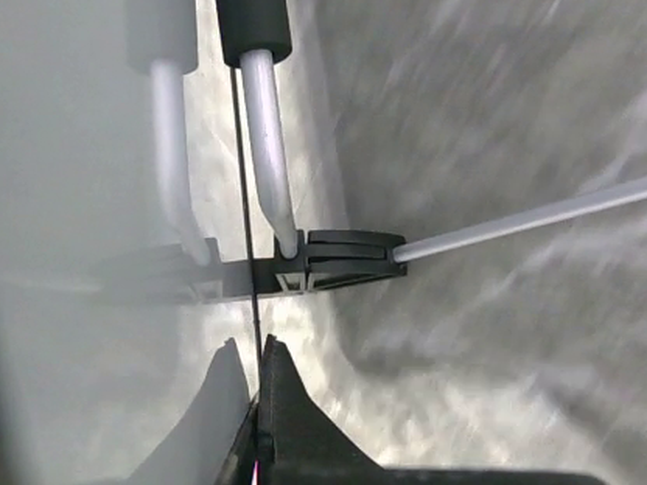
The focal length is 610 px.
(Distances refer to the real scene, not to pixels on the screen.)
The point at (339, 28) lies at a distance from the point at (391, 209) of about 6.9 centimetres.
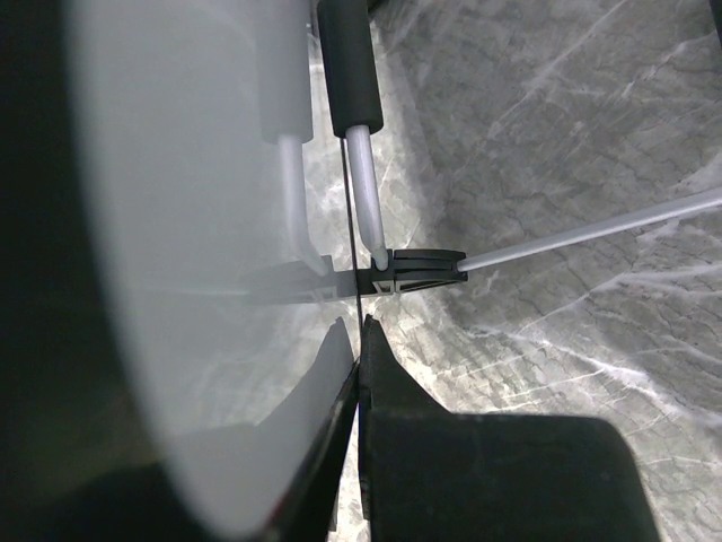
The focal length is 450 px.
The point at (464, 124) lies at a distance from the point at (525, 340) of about 9.7 centimetres.
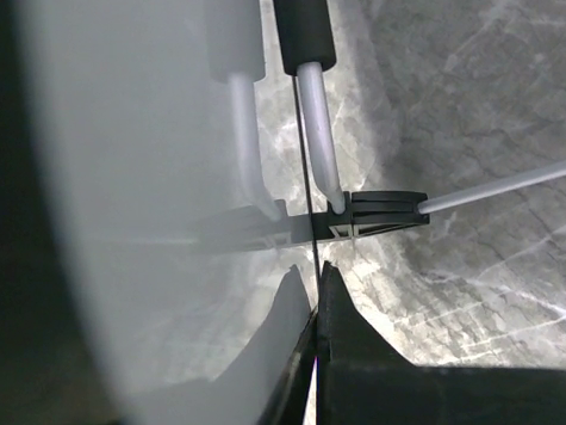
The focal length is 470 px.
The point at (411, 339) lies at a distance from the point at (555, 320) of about 7.6 centimetres.
